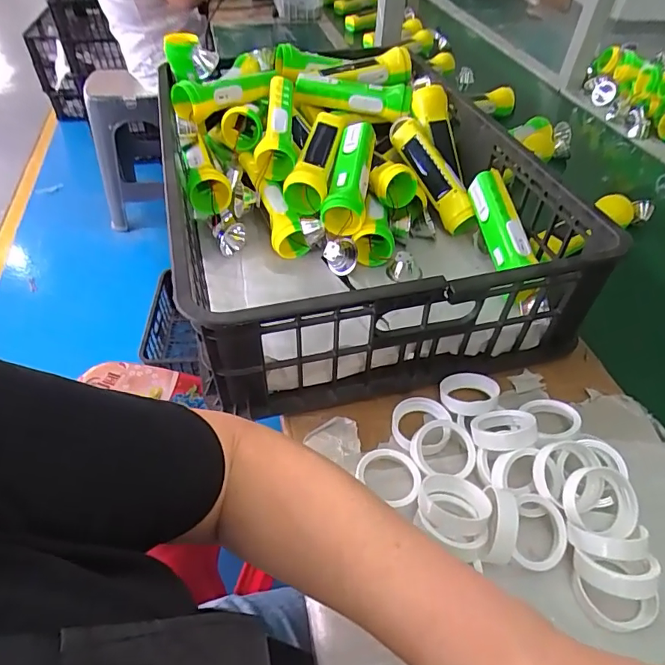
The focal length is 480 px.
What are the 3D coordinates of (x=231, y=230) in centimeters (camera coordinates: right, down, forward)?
(-11.3, -11.4, 54.2)

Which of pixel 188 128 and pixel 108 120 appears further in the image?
pixel 108 120

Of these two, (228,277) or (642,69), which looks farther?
(642,69)

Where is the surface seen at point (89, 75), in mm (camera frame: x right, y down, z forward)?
(-538, -569, 1072)

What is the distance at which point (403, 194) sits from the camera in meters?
0.556

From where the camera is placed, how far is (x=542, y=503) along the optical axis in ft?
1.179

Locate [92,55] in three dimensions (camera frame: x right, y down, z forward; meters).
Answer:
(-0.511, -0.589, 1.030)

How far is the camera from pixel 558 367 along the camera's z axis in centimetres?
47.8

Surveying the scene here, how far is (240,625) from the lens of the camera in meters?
0.222

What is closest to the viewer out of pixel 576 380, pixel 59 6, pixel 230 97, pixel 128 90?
pixel 576 380

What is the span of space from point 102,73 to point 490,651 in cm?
124.0

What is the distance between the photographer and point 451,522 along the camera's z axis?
0.343m

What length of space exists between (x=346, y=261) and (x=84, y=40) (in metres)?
0.876

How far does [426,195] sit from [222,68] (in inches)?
11.08

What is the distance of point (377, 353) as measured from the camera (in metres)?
0.431

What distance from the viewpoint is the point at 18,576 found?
0.534 feet

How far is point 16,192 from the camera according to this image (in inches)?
54.93

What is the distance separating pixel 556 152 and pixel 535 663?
0.675 m

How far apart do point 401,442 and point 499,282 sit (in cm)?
15.8

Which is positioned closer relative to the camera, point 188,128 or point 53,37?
point 188,128

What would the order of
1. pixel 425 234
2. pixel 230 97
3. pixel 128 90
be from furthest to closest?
pixel 128 90 → pixel 425 234 → pixel 230 97

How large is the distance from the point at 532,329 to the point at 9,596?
0.442m

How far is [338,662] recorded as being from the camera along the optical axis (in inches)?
12.45
